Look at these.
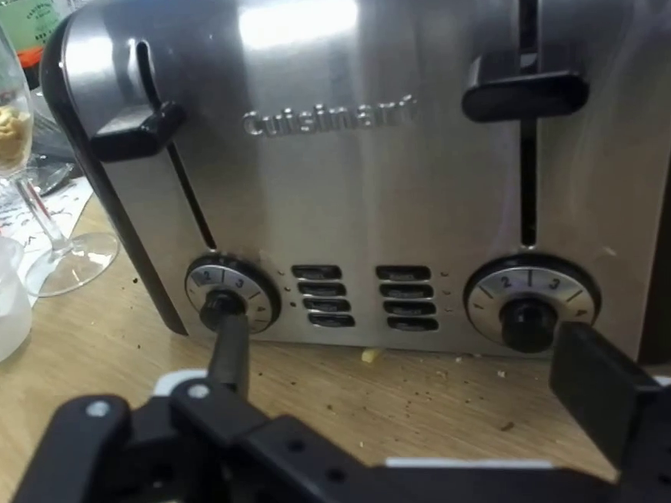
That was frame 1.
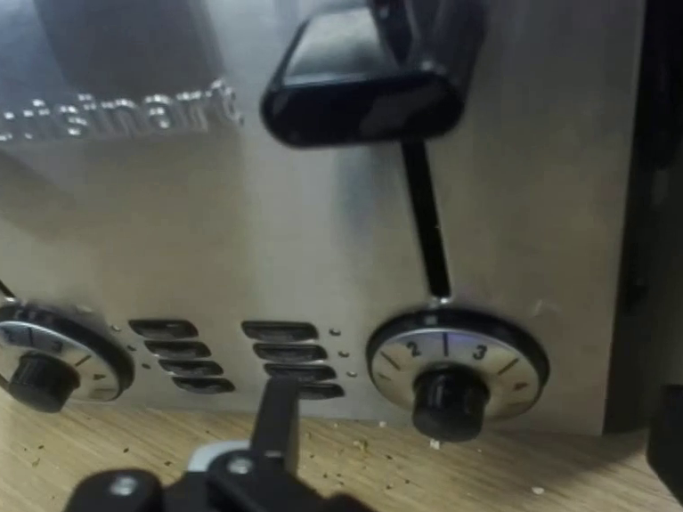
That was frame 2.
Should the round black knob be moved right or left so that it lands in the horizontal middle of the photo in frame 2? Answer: left
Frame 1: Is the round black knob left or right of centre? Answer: right
